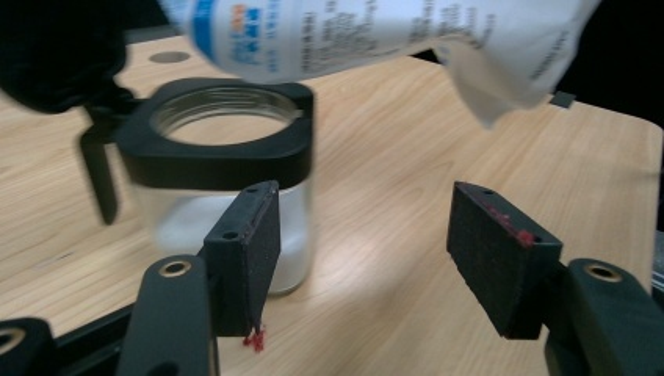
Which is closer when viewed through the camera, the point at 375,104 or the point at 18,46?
the point at 18,46

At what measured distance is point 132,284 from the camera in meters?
0.17

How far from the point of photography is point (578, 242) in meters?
0.21

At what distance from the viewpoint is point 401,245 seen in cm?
19.8

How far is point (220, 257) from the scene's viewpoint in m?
0.07

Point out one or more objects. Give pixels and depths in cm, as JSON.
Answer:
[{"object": "jar", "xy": [227, 180], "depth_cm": 11.9}]

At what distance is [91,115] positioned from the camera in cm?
13.1

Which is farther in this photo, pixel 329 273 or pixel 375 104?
pixel 375 104

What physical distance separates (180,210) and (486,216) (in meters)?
0.11

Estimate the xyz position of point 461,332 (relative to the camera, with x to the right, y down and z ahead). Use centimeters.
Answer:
(6.0, 6.7, 15.6)

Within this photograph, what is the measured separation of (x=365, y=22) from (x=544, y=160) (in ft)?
0.78

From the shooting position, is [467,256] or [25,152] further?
[25,152]

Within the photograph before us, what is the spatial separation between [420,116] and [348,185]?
5.52 inches

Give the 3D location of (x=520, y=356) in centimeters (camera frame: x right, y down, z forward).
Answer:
(8.3, 7.4, 14.9)

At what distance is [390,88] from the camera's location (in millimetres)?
394

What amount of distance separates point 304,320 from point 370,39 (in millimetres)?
123

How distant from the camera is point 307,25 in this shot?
0.12 m

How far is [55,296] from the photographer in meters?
0.16
